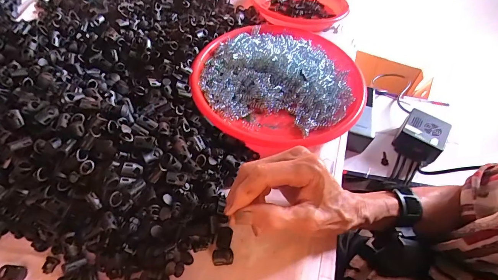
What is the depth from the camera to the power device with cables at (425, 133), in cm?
56.1
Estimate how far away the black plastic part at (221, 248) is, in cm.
29.3
